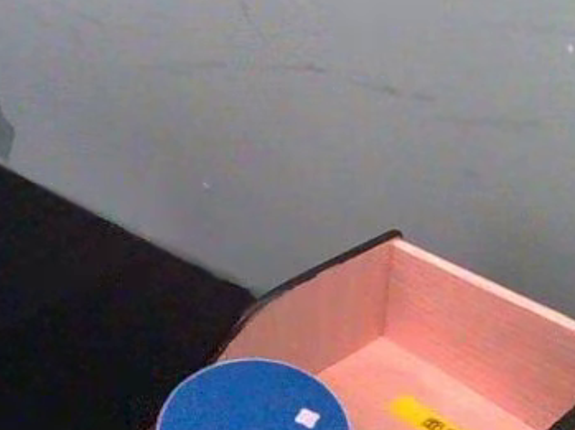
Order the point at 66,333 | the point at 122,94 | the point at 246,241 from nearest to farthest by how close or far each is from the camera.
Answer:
the point at 66,333 < the point at 246,241 < the point at 122,94

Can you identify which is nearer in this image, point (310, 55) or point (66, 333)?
point (310, 55)

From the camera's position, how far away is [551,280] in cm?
33.6

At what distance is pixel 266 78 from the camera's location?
0.413m

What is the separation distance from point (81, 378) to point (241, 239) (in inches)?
6.12

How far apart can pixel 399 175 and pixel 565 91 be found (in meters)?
0.100

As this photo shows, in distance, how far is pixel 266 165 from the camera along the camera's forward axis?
0.443 m

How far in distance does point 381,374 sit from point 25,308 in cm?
30.5

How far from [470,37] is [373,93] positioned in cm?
6.3

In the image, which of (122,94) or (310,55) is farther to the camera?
(122,94)

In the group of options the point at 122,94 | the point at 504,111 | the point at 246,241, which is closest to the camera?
the point at 504,111

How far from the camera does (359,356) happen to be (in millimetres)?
307

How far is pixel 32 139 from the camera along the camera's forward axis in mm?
657

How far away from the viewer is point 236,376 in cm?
16.2

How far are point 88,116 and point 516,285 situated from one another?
0.390 metres

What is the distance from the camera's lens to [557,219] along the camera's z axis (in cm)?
32.2

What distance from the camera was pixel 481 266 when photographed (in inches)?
14.15

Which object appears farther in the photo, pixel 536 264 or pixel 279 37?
pixel 279 37

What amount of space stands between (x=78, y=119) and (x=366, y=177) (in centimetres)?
31.2

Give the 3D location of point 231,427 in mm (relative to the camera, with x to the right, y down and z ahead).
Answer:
(-13, 51, 151)

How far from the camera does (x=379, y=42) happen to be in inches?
13.81

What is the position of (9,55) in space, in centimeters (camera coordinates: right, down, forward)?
(-27.3, -15.7, 62.4)

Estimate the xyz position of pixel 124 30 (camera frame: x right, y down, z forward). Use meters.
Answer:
(-0.123, -0.139, 0.490)
